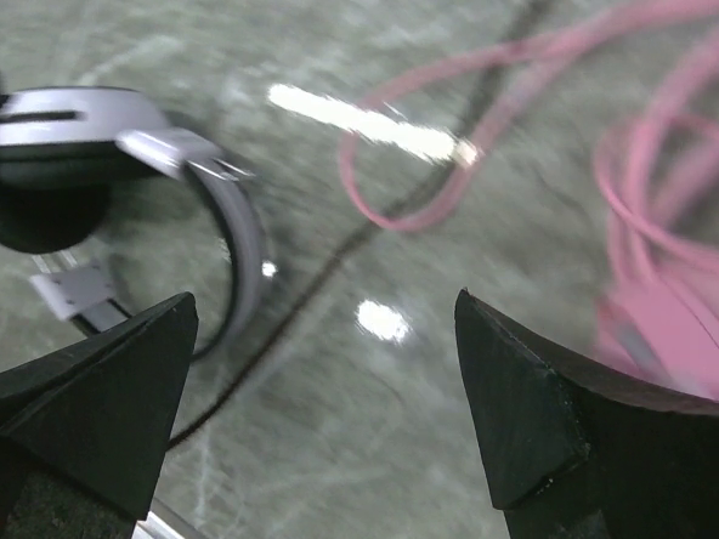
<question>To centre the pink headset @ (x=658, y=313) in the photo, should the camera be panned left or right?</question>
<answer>right</answer>
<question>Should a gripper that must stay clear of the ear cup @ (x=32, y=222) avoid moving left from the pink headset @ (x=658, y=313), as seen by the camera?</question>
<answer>yes</answer>
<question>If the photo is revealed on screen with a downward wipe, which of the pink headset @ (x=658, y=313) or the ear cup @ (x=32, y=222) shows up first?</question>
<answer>the ear cup</answer>
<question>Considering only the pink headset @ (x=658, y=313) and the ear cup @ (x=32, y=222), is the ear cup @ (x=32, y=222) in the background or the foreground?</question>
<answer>the background</answer>
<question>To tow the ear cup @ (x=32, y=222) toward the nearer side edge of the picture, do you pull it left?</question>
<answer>yes</answer>
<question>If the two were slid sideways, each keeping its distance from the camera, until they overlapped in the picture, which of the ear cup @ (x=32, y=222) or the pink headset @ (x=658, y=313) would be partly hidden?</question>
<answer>the ear cup</answer>
